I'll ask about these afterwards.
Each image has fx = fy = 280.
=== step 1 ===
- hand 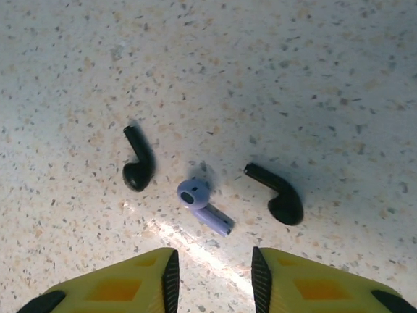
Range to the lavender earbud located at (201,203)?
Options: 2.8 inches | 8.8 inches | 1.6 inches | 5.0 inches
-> 5.0 inches
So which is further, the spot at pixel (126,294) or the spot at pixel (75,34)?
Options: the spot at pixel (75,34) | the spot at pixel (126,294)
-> the spot at pixel (75,34)
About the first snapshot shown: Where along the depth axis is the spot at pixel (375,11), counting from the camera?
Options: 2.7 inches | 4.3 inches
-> 4.3 inches
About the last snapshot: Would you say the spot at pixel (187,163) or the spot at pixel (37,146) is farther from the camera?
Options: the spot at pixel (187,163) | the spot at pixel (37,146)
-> the spot at pixel (37,146)
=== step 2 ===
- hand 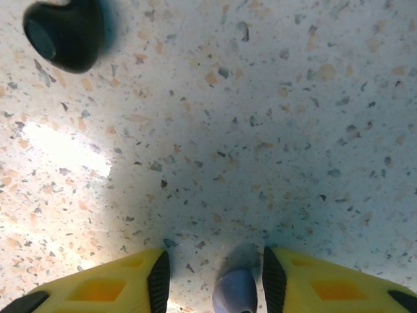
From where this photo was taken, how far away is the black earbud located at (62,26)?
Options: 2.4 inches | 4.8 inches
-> 2.4 inches
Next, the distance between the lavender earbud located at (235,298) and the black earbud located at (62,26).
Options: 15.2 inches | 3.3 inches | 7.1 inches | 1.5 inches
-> 3.3 inches
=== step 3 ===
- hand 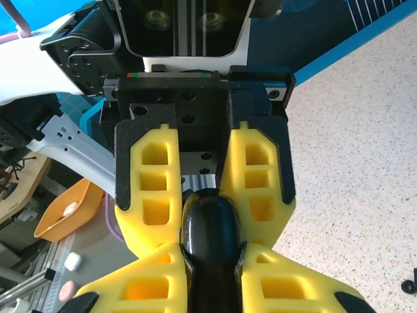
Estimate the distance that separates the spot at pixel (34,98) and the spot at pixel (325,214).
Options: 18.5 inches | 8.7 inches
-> 18.5 inches
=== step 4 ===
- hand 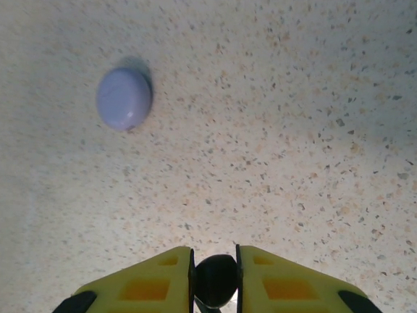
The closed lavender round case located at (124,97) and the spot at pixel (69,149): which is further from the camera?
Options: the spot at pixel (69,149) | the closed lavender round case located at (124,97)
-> the spot at pixel (69,149)
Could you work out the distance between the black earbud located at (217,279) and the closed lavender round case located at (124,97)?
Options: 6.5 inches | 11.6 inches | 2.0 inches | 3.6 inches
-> 6.5 inches
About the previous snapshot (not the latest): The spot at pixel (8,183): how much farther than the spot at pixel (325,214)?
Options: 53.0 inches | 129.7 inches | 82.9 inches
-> 53.0 inches
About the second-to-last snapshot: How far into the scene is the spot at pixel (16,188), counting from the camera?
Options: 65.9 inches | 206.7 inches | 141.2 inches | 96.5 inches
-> 65.9 inches
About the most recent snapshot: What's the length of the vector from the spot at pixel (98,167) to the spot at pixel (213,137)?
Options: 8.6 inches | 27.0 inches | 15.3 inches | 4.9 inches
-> 4.9 inches
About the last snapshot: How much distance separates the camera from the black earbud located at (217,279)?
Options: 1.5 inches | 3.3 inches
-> 3.3 inches
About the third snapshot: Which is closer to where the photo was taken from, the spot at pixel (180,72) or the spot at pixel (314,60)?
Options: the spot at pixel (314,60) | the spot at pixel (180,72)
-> the spot at pixel (180,72)
